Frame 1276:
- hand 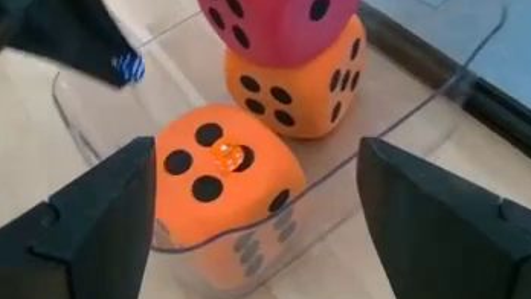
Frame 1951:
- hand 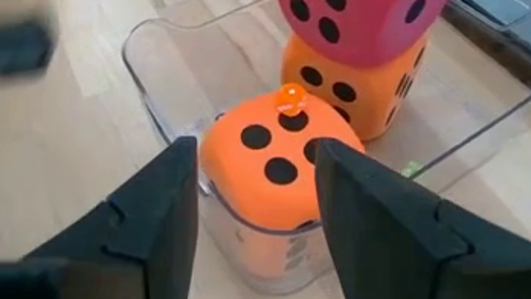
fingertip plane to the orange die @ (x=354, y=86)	201 mm
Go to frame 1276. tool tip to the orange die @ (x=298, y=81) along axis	201 mm
